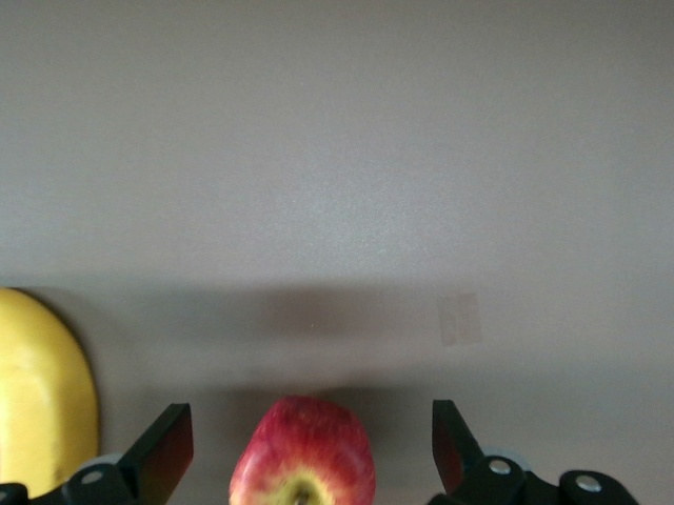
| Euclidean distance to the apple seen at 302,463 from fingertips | 3 cm |
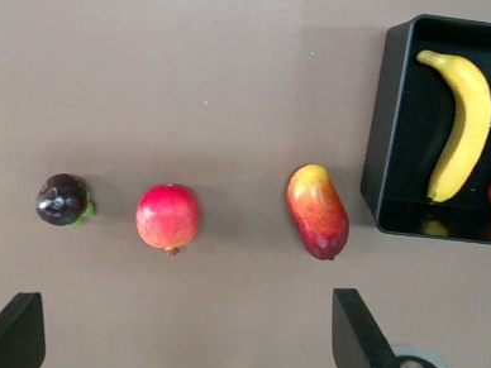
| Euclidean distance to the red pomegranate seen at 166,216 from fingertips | 42 cm |
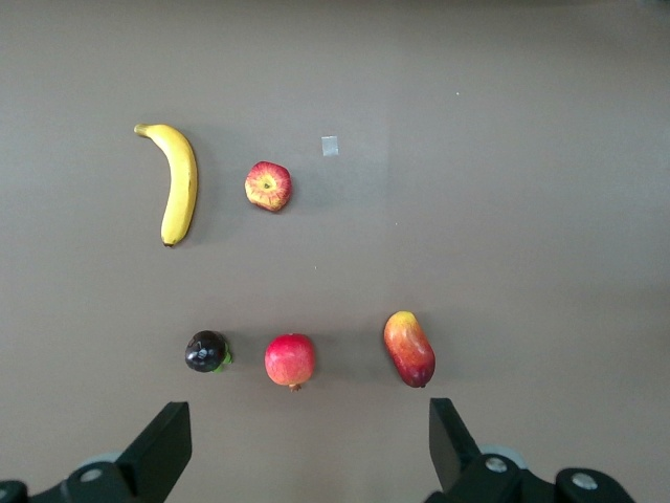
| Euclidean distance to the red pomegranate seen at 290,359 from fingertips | 45 cm |
